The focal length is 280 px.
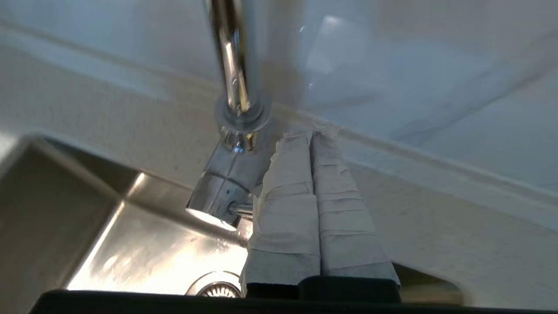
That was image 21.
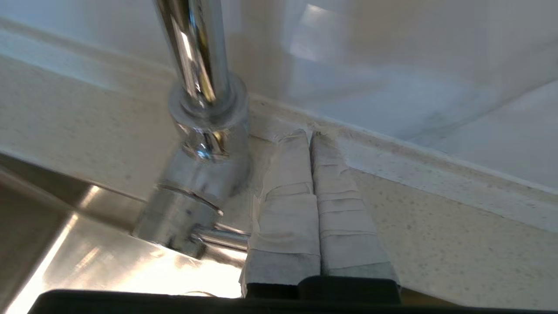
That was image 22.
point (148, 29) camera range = 22 centimeters
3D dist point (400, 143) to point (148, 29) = 22 centimeters
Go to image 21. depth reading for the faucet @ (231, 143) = 23 centimeters
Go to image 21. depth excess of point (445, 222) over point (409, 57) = 10 centimeters
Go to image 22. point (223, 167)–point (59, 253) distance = 38 centimeters
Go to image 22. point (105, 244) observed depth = 41 centimeters
